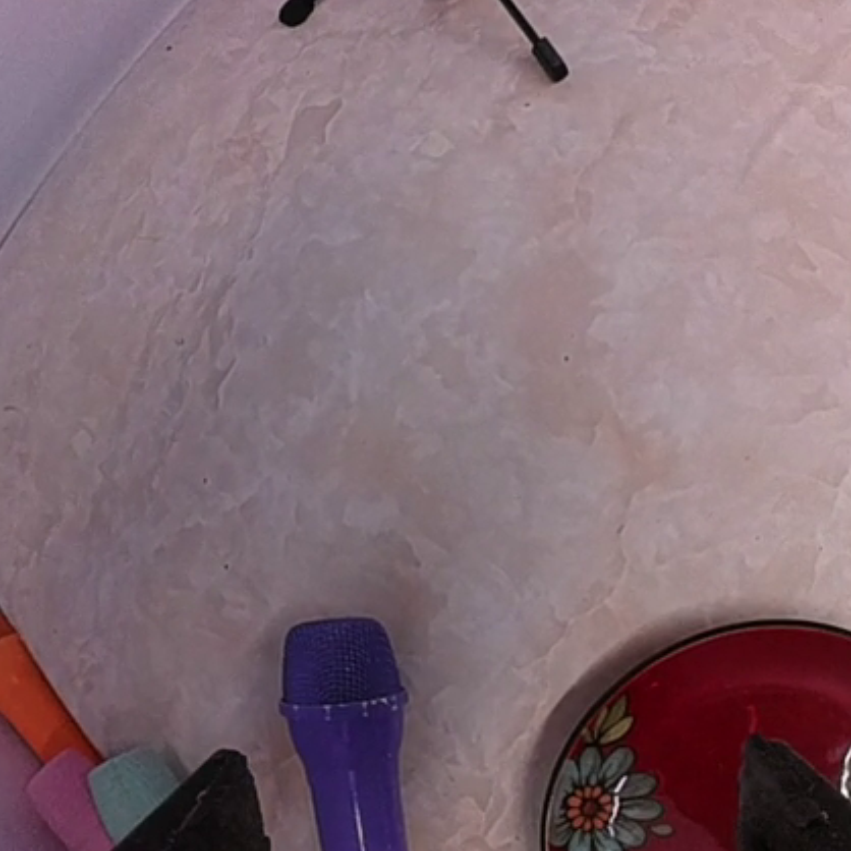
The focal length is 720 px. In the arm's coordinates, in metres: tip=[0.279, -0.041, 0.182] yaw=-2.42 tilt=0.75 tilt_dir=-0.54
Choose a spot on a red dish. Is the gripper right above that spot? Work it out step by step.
Red dish: at (640, 821)
Spot straight below the gripper: (620, 679)
Error right in the image ≈ 0.004 m
Error up in the image ≈ -0.057 m
Image right, in the arm's axes = (cos(yaw), sin(yaw)) = (cos(-2.42), sin(-2.42)) = (-0.751, -0.661)
Image up, in the arm's axes = (-sin(yaw), cos(yaw)) = (0.661, -0.751)
Move = error right × image right + error up × image up = 0.004 × (-0.751, -0.661) + (-0.057) × (0.661, -0.751) = (-0.041, 0.040) m
Target = tip + move = (0.279, -0.041) + (-0.041, 0.040) = (0.238, -0.001) m
Distance to move = √((-0.041)² + 0.040²) = 0.057 m
Lined up (within 0.02 m)? 0.057 ≥ 0.02, so no
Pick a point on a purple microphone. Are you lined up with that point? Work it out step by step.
Purple microphone: at (347, 695)
Spot straight below the gripper: (620, 679)
Error right in the image ≈ -0.093 m
Error up in the image ≈ -0.004 m
Image right, in the arm's axes = (cos(yaw), sin(yaw)) = (cos(-2.42), sin(-2.42)) = (-0.751, -0.661)
Image up, in the arm's axes = (-sin(yaw), cos(yaw)) = (0.661, -0.751)
Move = error right × image right + error up × image up = -0.093 × (-0.751, -0.661) + (-0.004) × (0.661, -0.751) = (0.067, 0.064) m
Target = tip + move = (0.279, -0.041) + (0.067, 0.064) = (0.346, 0.023) m
Distance to move = √(0.067² + 0.064²) = 0.093 m
Lined up (within 0.02 m)? 0.093 ≥ 0.02, so no
